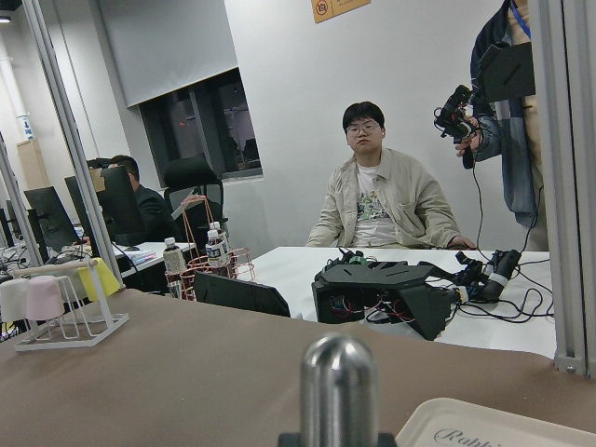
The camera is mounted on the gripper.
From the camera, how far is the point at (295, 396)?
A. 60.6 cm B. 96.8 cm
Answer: A
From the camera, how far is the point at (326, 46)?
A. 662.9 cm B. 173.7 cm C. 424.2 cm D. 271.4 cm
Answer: D
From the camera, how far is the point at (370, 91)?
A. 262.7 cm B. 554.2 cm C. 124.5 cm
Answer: A
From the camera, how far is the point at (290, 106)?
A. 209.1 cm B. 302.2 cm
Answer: B
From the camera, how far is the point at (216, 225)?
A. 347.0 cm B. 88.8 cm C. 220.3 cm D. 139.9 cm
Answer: D
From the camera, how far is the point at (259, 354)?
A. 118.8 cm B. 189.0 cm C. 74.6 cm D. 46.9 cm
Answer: C
